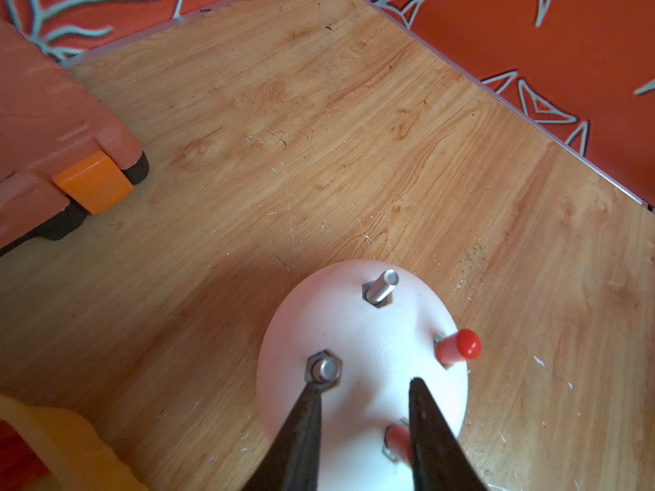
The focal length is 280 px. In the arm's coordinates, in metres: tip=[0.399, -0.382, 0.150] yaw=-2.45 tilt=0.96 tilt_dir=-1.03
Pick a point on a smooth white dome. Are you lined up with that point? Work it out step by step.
Smooth white dome: pixel (359, 332)
Going straight down, the gripper lands at: (351, 392)
Error right in the picture ≈ 0.003 m
Error up in the picture ≈ 0.022 m
Picture right, in the arm's axes = (cos(yaw), sin(yaw)) = (cos(-2.45), sin(-2.45)) = (-0.770, -0.638)
Picture up, in the arm's axes = (-sin(yaw), cos(yaw)) = (0.638, -0.770)
Move = error right × picture right + error up × picture up = 0.003 × (-0.770, -0.638) + 0.022 × (0.638, -0.770) = (0.012, -0.019) m
New position = tip + move = (0.399, -0.382) + (0.012, -0.019) = (0.411, -0.401) m
Distance to move = √(0.012² + (-0.019)²) = 0.022 m
Lined up (within 0.02 m)? 0.022 ≥ 0.02, so no
